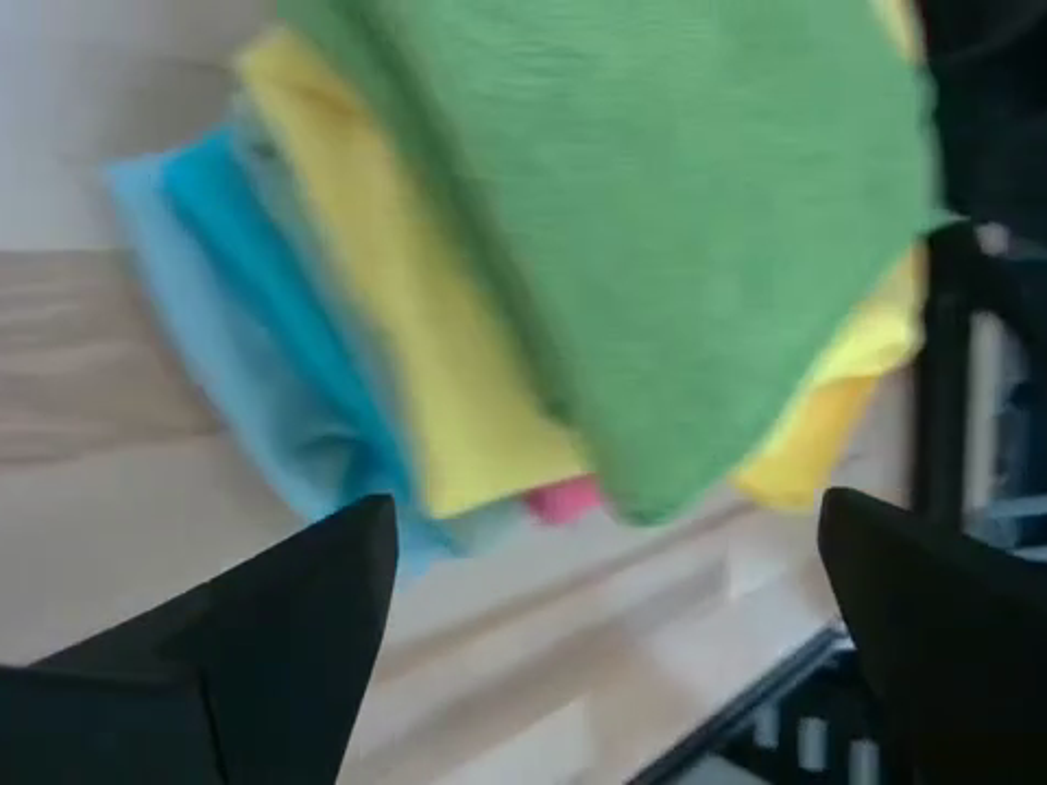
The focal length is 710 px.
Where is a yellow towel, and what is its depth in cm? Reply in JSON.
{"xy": [498, 450], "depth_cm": 13.6}
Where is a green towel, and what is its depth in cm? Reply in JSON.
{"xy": [662, 149], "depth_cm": 12.8}
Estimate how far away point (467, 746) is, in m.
0.247
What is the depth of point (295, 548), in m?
0.084
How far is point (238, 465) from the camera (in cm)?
18.5
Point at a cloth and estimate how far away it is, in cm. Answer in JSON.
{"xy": [304, 448], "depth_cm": 18.2}
